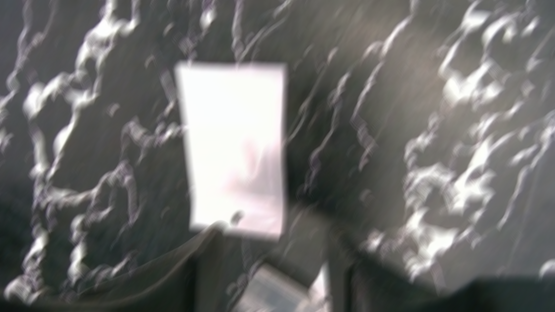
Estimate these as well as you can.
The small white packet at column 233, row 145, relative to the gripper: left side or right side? left
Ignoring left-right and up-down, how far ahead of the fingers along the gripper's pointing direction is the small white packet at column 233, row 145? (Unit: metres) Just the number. 0.065
